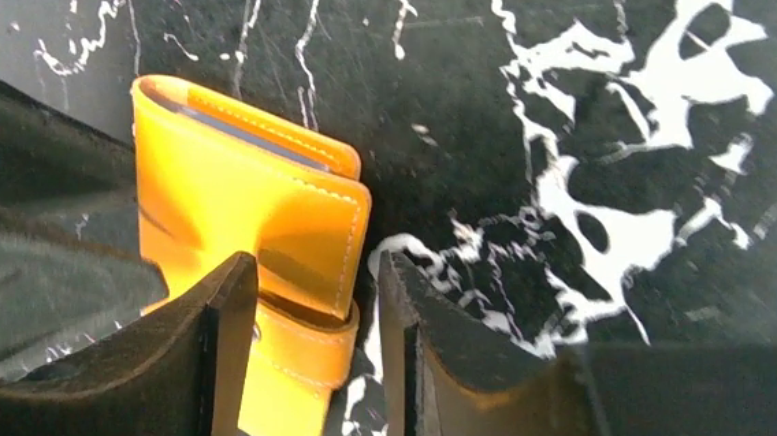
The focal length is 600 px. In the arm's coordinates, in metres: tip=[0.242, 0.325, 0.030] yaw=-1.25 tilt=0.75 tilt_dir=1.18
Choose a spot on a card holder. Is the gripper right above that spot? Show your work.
Card holder: at (252, 189)
Going straight down, the gripper lands at: (314, 263)
Error right in the image ≈ -0.016 m
Error up in the image ≈ 0.018 m
Image right, in the arm's axes = (cos(yaw), sin(yaw)) = (cos(-1.25), sin(-1.25)) = (0.315, -0.949)
Image up, in the arm's axes = (-sin(yaw), cos(yaw)) = (0.949, 0.315)
Move = error right · image right + error up · image up = -0.016 · (0.315, -0.949) + 0.018 · (0.949, 0.315) = (0.012, 0.021) m
Goal = tip + move = (0.242, 0.325) + (0.012, 0.021) = (0.254, 0.346) m
Length of the move = √(0.012² + 0.021²) = 0.024 m
Lined up (within 0.02 m)? 0.024 ≥ 0.02, so no
